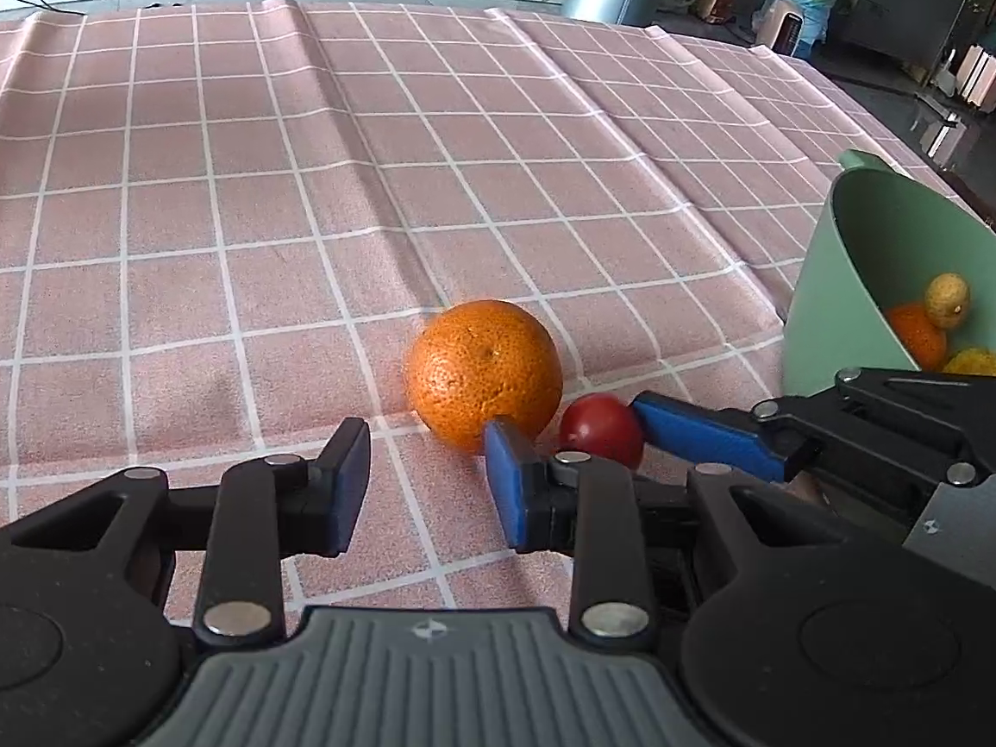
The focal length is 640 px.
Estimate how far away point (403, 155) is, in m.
0.30
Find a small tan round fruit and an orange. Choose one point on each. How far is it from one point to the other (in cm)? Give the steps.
Small tan round fruit: at (949, 296), depth ≈ 21.3 cm
Orange: at (485, 362), depth ≈ 17.6 cm
Difference in the image plane ≈ 21.3 cm
Depth difference = 21.3 - 17.6 = 3.7 cm
Distance = sqrt(difference in the image plane^2 + depth difference^2) = sqrt(21.3^2 + 3.7^2) = 21.6 cm
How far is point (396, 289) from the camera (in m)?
0.24
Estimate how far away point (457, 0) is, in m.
1.62
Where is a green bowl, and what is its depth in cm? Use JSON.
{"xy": [887, 234], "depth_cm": 25.4}
